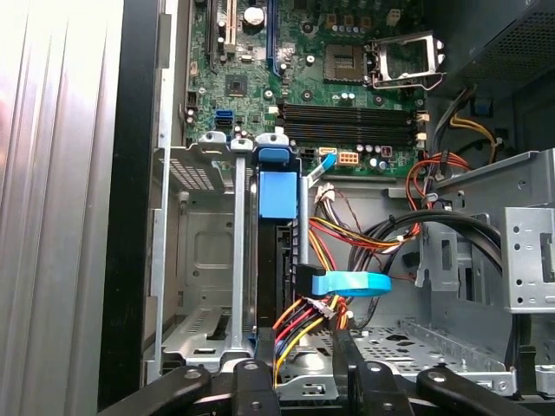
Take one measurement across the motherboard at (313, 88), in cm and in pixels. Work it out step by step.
Actual size ~ 23.4 cm
Endpoints: (188, 88), (420, 88)
Size in the image = 420 - 188 = 232 px
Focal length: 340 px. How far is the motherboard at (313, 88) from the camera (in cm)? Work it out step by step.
Distance = focal length * actual size / size in the image = 340 * 23.4 / 232 = 34.3 cm
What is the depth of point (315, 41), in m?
0.354
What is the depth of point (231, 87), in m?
0.340
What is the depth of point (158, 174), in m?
0.180
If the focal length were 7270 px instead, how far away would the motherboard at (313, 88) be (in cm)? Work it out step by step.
Distance = focal length * actual size / size in the image = 7270 * 23.4 / 232 = 733.3 cm
